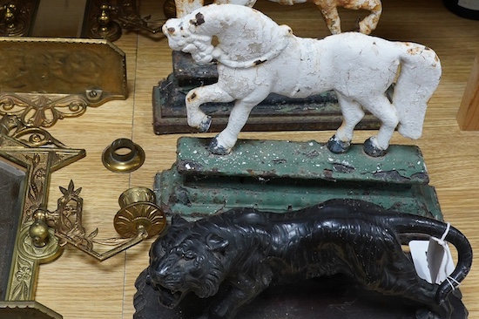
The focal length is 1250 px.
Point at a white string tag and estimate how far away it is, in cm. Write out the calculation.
Location: (432, 258)
Endpoints: (427, 240), (440, 282)
Size in pixels = √((440 - 427)² + (282 - 240)²) = 44 px
Actual size ≈ 4.8 cm
Depth = focal length · actual size / size in pixels = 1250 · 4.8 / 44 = 136.4 cm
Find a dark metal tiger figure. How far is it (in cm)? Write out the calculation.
Location: (298, 256)
Endpoints: (149, 267), (470, 254)
Size in pixels = √((470 - 149)² + (267 - 254)²) = 321 px
Actual size ≈ 33.1 cm
Depth = focal length · actual size / size in pixels = 1250 · 33.1 / 321 = 128.9 cm
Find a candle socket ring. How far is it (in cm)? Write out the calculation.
Location: (123, 156)
Endpoints: (102, 157), (144, 154)
Size in pixels = √((144 - 102)² + (157 - 154)²) = 42 px
Actual size ≈ 5.2 cm
Depth = focal length · actual size / size in pixels = 1250 · 5.2 / 42 = 154.8 cm
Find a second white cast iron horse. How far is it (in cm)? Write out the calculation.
Location: (304, 72)
Endpoints: (171, 46), (432, 93)
Size in pixels = √((432 - 171)² + (93 - 46)²) = 265 px
Actual size ≈ 28.5 cm
Depth = focal length · actual size / size in pixels = 1250 · 28.5 / 265 = 134.4 cm
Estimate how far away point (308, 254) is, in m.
1.295
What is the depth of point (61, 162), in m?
1.551
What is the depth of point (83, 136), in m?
1.594
